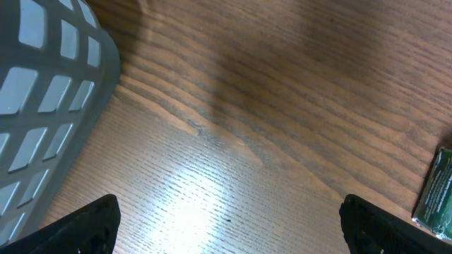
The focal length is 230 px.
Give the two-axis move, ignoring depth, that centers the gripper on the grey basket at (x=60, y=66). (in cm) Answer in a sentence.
Pointing the fingers straight at the grey basket calls for a shift of 8.9 cm to the left and 4.8 cm up.

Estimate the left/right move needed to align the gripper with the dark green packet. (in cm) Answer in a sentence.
The horizontal offset in the image from the tool tip to the dark green packet is 15.5 cm to the right.

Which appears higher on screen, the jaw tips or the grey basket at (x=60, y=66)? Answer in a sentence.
The grey basket at (x=60, y=66) is higher in the photo.

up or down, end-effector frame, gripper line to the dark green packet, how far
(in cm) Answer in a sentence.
To bring the jaws onto the dark green packet vertically in the wrist view, the gripper should travel 6.4 cm down.

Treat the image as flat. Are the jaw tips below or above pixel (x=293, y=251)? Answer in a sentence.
In the image, the jaw tips are above pixel (x=293, y=251).

